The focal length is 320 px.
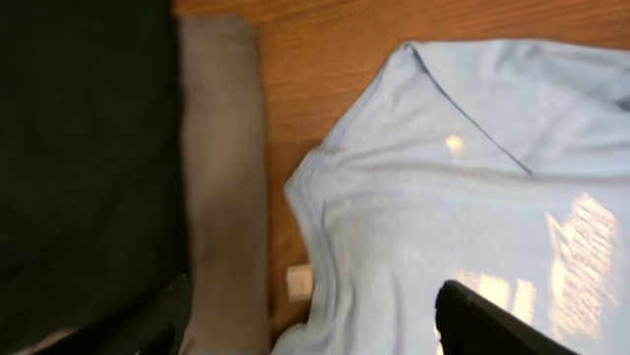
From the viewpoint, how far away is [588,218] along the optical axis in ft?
0.92

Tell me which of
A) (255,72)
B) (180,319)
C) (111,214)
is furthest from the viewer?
(255,72)

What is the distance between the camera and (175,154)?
0.749ft

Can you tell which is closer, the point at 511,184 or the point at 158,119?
the point at 158,119

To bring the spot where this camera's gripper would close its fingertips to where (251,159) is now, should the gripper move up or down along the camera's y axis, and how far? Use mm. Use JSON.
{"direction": "up", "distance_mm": 49}

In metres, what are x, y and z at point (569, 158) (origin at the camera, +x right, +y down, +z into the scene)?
(0.227, -0.018, 0.284)

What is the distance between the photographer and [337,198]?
0.979 ft

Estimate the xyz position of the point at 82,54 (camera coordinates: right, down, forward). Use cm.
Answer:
(-15.9, -8.4, 21.5)

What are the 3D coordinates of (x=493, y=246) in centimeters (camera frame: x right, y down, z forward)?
(15.9, 6.1, 28.6)

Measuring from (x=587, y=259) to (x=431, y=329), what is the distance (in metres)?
0.15

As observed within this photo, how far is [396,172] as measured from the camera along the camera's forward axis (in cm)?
29.5

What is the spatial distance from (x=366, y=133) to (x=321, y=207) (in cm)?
8.1

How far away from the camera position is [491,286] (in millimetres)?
285

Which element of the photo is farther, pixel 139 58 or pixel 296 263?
pixel 296 263

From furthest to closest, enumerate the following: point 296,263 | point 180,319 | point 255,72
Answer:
1. point 296,263
2. point 255,72
3. point 180,319

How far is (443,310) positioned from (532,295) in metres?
0.26

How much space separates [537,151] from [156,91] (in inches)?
12.60

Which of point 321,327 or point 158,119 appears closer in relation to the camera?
point 158,119

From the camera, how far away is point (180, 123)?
23.7 centimetres

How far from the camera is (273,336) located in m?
0.30

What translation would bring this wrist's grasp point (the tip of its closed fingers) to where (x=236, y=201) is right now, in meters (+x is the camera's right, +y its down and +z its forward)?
(-0.061, -0.016, 0.152)

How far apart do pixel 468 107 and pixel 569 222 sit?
13.5cm

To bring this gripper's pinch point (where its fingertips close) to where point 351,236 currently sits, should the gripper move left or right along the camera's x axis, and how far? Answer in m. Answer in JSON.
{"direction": "right", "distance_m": 0.034}

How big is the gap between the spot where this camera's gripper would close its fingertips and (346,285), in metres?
0.21

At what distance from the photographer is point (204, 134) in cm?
24.5

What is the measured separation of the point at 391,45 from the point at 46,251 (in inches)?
12.44

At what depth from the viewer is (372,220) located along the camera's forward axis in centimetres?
29.5
